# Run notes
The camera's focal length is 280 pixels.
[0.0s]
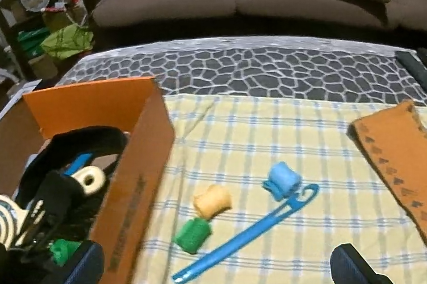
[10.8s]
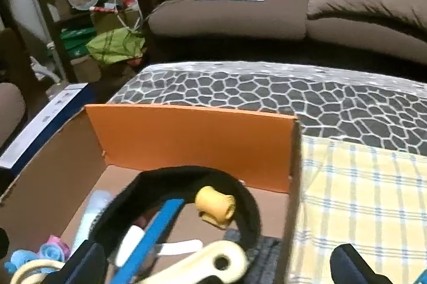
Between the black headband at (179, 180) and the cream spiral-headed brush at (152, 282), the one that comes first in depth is the cream spiral-headed brush.
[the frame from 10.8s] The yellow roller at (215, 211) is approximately 3.9 centimeters in width.
